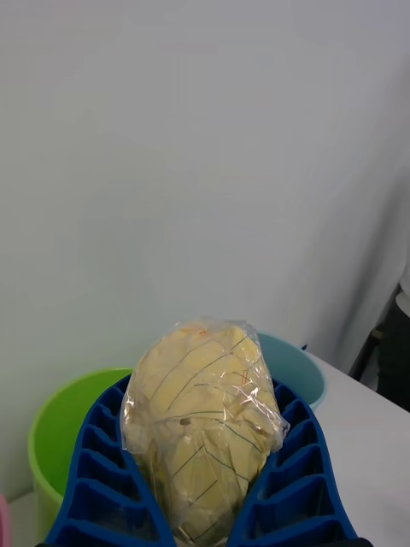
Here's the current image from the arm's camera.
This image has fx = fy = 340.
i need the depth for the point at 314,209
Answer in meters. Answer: The point at 314,209 sits about 0.677 meters away.
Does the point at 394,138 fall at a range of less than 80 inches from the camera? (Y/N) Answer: Y.
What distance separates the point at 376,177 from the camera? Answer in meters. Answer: About 0.820 meters from the camera.
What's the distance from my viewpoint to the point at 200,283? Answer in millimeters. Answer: The point at 200,283 sits about 521 millimeters away.
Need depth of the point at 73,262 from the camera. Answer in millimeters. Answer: Maybe 363 millimeters.
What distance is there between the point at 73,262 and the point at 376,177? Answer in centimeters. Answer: They're about 76.1 centimeters apart.
